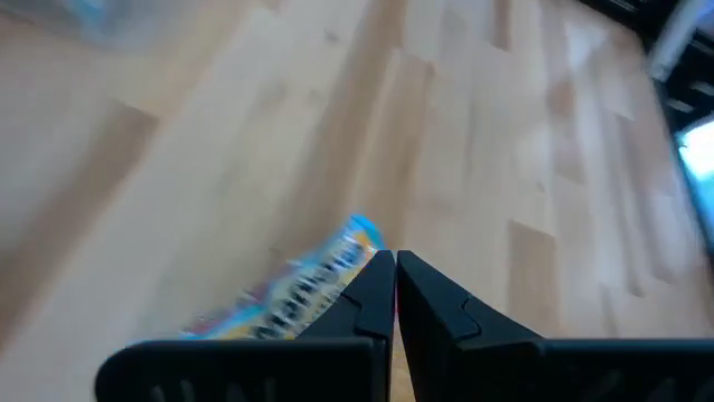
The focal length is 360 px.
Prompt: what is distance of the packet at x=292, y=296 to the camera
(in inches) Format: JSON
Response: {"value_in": 6.9}

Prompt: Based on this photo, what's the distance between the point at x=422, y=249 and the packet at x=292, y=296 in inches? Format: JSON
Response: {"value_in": 4.6}

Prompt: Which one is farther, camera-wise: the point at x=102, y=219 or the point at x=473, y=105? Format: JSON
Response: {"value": "point at x=473, y=105"}

